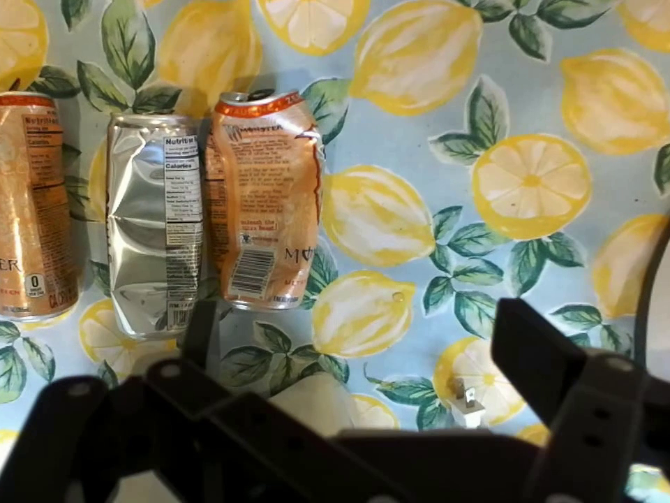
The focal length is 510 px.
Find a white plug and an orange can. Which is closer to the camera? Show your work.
White plug: at (467, 409), depth ≈ 39.1 cm
Orange can: at (31, 202), depth ≈ 34.0 cm
Comparison: 34.0 < 39.1
Closer: orange can
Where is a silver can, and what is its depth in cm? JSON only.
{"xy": [153, 224], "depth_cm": 34.6}
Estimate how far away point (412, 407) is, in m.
0.42
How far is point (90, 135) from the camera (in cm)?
37.8
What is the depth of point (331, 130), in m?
0.36
